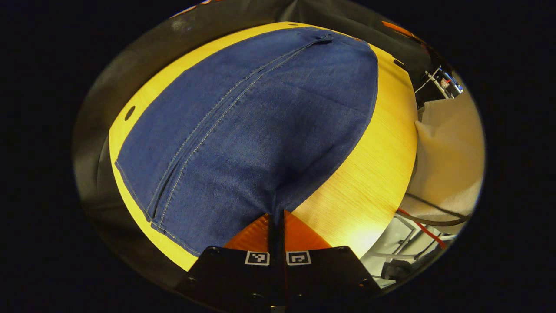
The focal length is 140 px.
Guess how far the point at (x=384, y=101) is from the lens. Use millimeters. 181 millimeters.
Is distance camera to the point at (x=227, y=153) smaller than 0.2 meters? Yes.
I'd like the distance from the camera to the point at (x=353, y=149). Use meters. 0.158 meters.
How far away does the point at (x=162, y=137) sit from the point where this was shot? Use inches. 6.9 inches.
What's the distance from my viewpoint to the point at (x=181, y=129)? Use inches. 6.9 inches.
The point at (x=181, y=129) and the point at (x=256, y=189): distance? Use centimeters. 15.9 centimeters.
